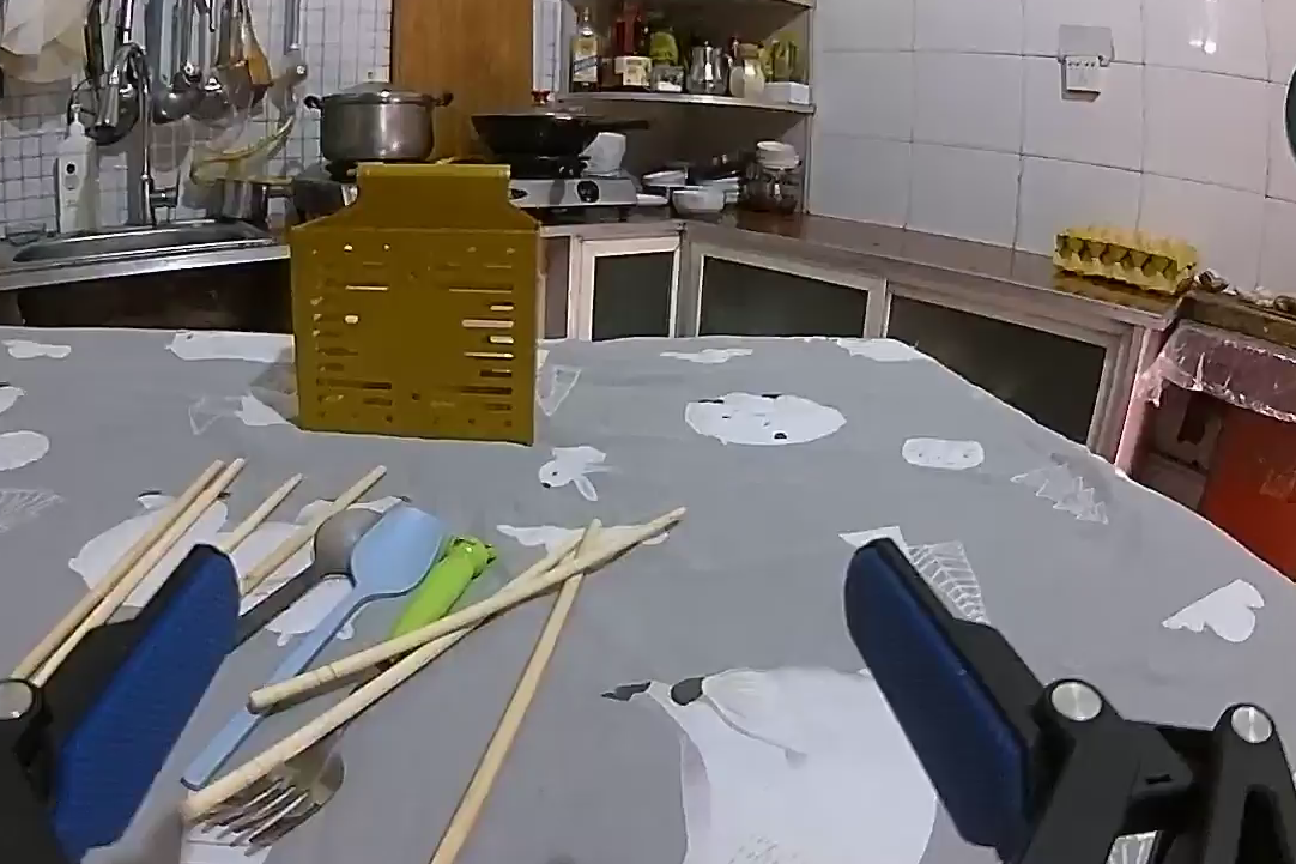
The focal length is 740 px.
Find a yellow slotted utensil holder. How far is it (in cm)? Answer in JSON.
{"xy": [416, 334], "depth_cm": 44.2}
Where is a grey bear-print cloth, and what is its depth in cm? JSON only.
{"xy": [775, 502], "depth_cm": 37.4}
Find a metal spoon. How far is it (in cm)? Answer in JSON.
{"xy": [344, 538], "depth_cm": 30.6}
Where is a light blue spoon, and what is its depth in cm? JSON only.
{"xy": [356, 598], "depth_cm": 28.3}
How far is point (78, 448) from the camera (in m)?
0.393
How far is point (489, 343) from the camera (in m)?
0.442
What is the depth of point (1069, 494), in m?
0.350
